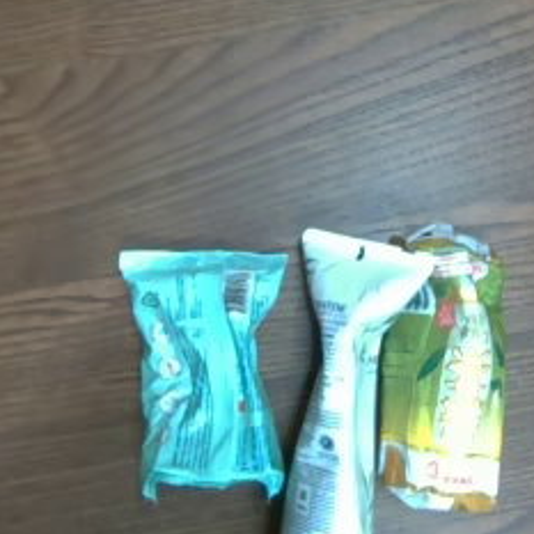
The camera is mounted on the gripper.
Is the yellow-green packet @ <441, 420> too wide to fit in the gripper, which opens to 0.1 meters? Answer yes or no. No.
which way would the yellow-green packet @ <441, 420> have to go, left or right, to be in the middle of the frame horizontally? left
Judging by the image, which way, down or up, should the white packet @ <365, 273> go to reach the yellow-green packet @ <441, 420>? down
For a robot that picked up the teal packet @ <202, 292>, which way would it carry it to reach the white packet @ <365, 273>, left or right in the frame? right
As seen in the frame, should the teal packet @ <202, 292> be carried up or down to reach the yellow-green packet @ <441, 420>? down
